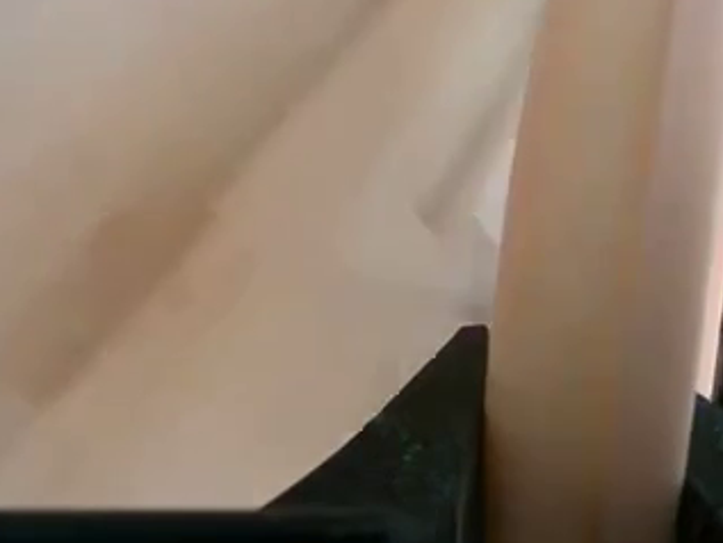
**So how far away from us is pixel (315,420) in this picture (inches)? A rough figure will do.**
Somewhere near 11 in.

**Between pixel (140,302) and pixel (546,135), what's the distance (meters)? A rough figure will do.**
0.18 m

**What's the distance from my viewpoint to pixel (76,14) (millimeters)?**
Roughly 211 mm.

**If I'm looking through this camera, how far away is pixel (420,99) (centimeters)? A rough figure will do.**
About 31 cm from the camera.

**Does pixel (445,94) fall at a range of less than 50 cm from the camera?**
yep

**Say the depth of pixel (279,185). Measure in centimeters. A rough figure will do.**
I'd say 26 cm.

